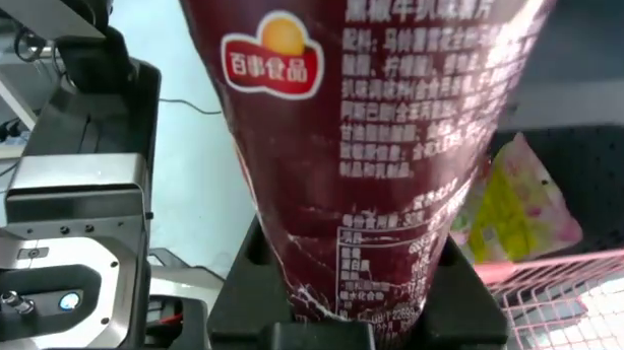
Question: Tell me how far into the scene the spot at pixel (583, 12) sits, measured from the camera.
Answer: 220 mm

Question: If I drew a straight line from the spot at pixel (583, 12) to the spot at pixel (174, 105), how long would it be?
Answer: 1481 mm

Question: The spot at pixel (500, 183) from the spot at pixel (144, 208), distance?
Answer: 484 mm

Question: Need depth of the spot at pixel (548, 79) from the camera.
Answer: 171 mm

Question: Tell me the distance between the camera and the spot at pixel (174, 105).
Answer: 1461 mm

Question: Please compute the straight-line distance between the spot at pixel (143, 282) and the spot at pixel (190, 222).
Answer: 826 mm

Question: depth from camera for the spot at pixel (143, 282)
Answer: 346 mm

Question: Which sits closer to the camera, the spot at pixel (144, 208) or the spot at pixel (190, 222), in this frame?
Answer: The spot at pixel (144, 208)

